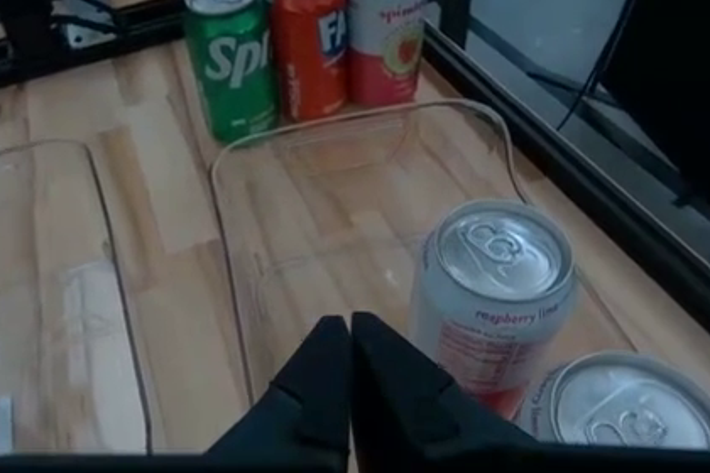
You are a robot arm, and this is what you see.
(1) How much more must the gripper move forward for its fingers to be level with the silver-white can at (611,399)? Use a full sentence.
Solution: In the gripper's forward direction, the gap from the tips to the silver-white can at (611,399) measures 0.058 m.
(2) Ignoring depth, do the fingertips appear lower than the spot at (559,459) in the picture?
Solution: No.
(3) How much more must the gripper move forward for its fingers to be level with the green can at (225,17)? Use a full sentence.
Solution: In the gripper's forward direction, the gap from the tips to the green can at (225,17) measures 0.326 m.
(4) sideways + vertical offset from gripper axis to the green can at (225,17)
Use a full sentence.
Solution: Aiming the tool tip at the green can at (225,17) without moving forward requires 0.050 m left and 0.068 m up.
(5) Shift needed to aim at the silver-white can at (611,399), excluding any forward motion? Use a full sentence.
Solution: To line the gripper up with the silver-white can at (611,399), it should move 0.101 m right and 0.059 m down.
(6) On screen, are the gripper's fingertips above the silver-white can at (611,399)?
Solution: Yes.
